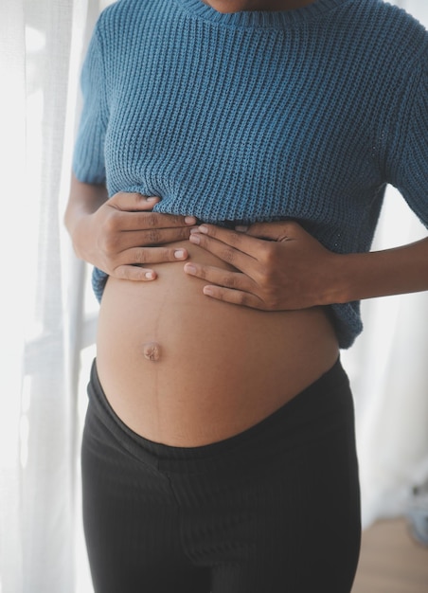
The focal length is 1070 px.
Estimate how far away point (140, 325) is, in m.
1.363
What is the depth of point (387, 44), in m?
1.352
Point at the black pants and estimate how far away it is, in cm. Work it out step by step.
Position in the image: (226, 502)
Opposite edges: (84, 517), (357, 487)
Apparent span = sqrt((357 - 84)^2 + (517 - 487)^2) = 275 px
Actual span: about 35.0 cm
Distance = focal length * actual span / apparent span = 1070 * 35.0 / 275 = 136.2 cm
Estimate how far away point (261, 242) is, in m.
1.337
